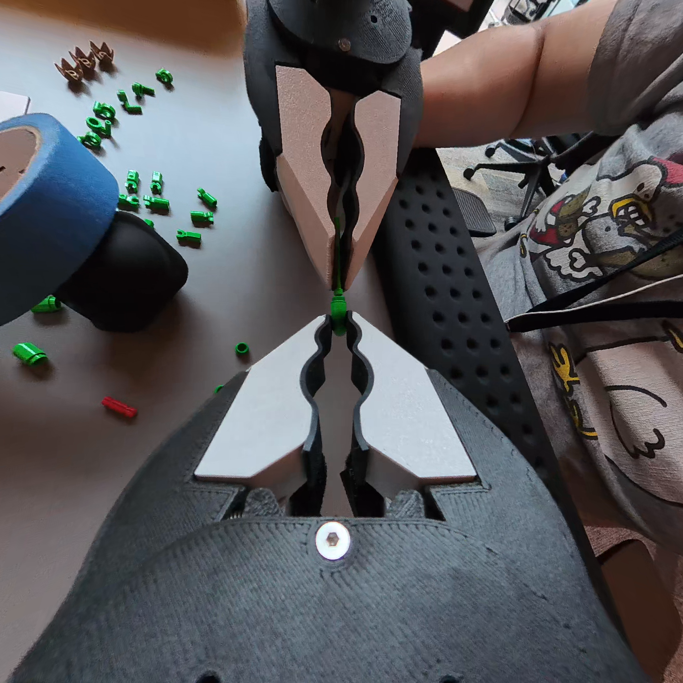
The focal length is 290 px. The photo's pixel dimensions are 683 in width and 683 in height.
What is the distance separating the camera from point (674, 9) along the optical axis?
203 millimetres

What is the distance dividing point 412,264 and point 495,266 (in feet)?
0.440

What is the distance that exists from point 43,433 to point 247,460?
0.128 m

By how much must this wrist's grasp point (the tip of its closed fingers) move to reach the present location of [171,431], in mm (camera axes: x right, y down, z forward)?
(-86, 60, -7)

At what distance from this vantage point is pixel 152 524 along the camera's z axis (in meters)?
0.056

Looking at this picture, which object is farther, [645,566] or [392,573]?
[645,566]

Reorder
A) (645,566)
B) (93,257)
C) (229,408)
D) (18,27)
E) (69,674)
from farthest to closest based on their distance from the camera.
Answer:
(645,566)
(18,27)
(93,257)
(229,408)
(69,674)

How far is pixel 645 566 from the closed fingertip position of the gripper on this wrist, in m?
0.476

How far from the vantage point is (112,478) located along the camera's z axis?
0.131 metres

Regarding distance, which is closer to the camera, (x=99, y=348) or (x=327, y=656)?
(x=327, y=656)

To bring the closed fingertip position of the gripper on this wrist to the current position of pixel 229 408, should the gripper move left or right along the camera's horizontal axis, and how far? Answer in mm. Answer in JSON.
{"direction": "left", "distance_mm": 31}

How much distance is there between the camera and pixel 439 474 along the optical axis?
0.212ft

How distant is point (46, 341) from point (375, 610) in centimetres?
18.5

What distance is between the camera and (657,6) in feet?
0.686

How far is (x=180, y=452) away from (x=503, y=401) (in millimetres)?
201

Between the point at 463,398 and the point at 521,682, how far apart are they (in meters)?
0.056

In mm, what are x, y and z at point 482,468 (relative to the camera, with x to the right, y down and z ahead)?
(32, 29, 65)

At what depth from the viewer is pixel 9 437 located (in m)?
0.124

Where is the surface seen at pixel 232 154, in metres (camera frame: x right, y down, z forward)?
(-0.086, -0.148, 0.227)

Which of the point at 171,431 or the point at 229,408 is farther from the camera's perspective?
the point at 171,431

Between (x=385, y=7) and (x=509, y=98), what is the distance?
20.1cm

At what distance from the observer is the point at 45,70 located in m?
0.198

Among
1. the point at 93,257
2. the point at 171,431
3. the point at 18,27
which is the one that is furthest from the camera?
the point at 18,27

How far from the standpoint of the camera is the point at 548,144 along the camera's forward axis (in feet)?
4.773

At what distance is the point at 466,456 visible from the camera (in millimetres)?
68

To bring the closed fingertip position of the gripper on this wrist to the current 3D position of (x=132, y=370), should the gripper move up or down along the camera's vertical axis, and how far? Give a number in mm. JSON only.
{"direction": "down", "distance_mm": 29}

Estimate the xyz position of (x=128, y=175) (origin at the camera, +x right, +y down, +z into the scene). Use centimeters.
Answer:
(-13.6, -10.6, 18.3)
